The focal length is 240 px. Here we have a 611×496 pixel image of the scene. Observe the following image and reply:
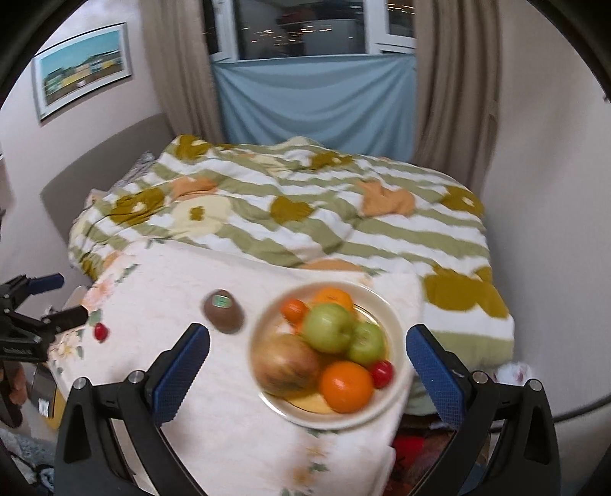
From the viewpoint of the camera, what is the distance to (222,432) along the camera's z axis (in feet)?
0.704

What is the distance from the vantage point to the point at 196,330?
9.6 centimetres

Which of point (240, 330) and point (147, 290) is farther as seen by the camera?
point (147, 290)

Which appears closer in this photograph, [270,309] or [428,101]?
[270,309]

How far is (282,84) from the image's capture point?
45.94 inches

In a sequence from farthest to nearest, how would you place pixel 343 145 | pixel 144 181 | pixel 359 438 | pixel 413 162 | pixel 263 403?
pixel 343 145, pixel 413 162, pixel 144 181, pixel 263 403, pixel 359 438

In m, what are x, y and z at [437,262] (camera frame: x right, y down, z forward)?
(0.378, 0.005, 0.598)

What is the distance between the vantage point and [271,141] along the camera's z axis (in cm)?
148.0

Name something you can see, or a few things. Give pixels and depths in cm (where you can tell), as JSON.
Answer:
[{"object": "cream bowl", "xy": [395, 388], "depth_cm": 21.4}, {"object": "small red cherry tomato", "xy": [100, 331]}, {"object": "brown kiwi", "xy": [224, 311], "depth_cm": 30.0}]

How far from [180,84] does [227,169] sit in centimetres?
89.2

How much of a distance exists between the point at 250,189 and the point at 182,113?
41.26 inches

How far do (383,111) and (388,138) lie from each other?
0.580 ft

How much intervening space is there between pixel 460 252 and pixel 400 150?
36.80 inches

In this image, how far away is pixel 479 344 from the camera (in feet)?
1.165

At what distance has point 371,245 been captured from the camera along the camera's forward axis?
27.21 inches

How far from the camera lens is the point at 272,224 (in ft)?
2.523

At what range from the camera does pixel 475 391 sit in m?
0.056

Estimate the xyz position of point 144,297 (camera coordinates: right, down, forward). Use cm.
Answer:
(-30.9, 6.9, 36.7)
